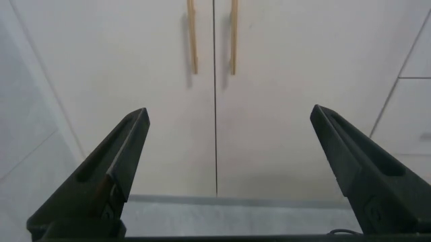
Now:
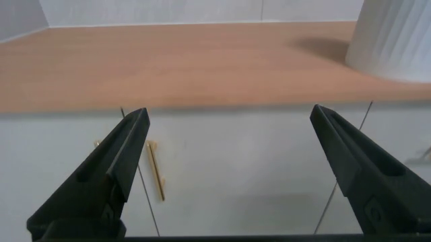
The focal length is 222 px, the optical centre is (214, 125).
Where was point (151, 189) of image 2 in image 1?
[223, 68]
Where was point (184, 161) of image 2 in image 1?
[259, 33]
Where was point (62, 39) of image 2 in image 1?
out of view
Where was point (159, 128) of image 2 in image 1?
out of view
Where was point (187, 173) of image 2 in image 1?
[258, 48]
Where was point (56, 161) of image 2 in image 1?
[150, 25]
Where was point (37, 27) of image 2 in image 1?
out of view
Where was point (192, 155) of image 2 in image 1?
[268, 25]
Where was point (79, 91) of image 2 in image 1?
out of view
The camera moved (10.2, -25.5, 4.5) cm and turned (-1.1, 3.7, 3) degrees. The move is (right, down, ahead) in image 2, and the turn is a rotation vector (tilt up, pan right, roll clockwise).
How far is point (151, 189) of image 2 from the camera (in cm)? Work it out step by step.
In image 1: (223, 68)
Lens distortion: small
With the camera's turn undone = (223, 68) rotated by (1.1, -3.7, -3) degrees = (206, 63)
Disparity in y = 63 - 189 = -126 px
Pixels from centre = 63 - 125 = -62 px
Depth = (focal length * move down - pixels from centre * move ahead) / disparity = (222 * (-25.5) - (-62) * 4.5) / (-126) = (-5661 - (-279)) / (-126) = -5382 / (-126) = 42.7 cm
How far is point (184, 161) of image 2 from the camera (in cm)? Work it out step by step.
In image 1: (259, 33)
Lens distortion: small
With the camera's turn undone = (259, 33) rotated by (1.1, -3.7, -3) degrees = (240, 27)
Disparity in y = 27 - 161 = -134 px
Pixels from centre = 27 - 125 = -98 px
Depth = (focal length * move down - pixels from centre * move ahead) / disparity = (222 * (-25.5) - (-98) * 4.5) / (-134) = (-5661 - (-441)) / (-134) = -5220 / (-134) = 39.0 cm
